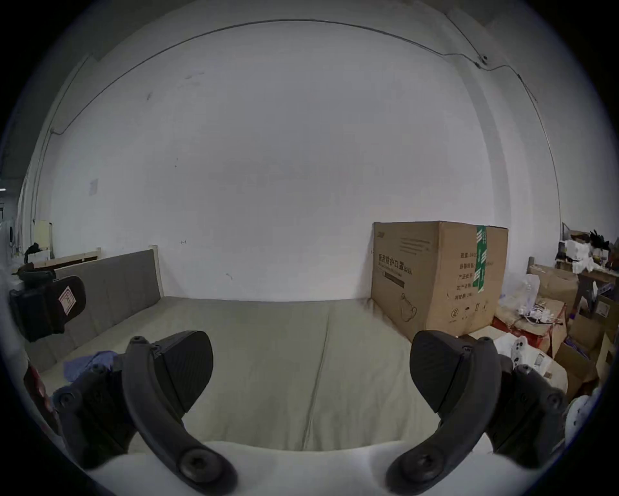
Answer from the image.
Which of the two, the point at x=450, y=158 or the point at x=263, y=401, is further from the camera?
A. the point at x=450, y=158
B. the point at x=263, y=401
A
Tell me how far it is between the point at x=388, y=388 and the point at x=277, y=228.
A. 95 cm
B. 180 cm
A
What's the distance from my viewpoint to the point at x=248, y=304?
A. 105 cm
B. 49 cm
A
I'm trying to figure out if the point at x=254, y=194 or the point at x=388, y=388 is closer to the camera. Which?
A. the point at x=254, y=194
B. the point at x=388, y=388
B
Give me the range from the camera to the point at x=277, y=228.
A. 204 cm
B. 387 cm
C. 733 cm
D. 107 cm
D
